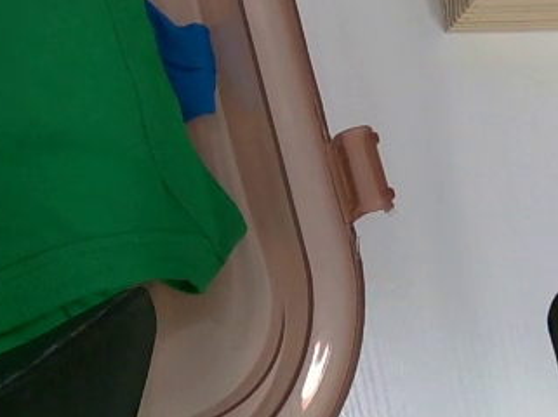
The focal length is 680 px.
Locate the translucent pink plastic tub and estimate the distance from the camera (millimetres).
(268, 0), 299mm
